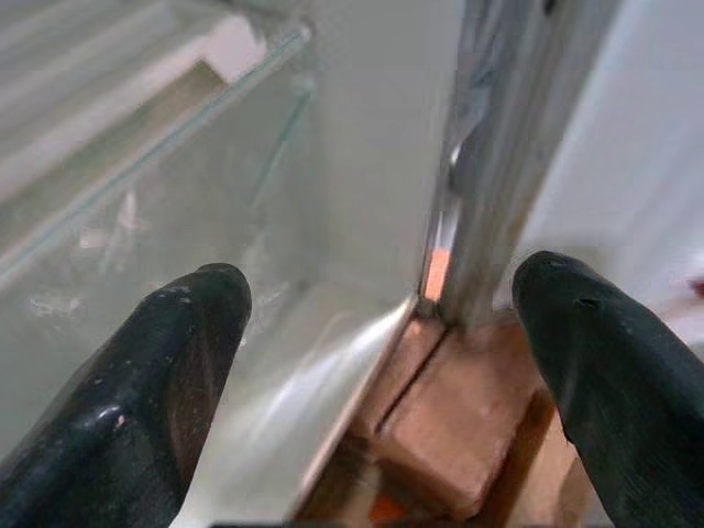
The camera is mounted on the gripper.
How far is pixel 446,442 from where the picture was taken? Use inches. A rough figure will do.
Pixel 446,442 sits about 15 inches away.

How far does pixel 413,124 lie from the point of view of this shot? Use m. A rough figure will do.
I'd say 0.26 metres.

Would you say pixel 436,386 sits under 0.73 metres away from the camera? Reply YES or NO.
YES

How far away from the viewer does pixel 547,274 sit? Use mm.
Pixel 547,274 sits about 92 millimetres away.

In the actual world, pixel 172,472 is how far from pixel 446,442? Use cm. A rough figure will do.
Approximately 36 centimetres.

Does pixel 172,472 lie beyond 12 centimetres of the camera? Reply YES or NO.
NO

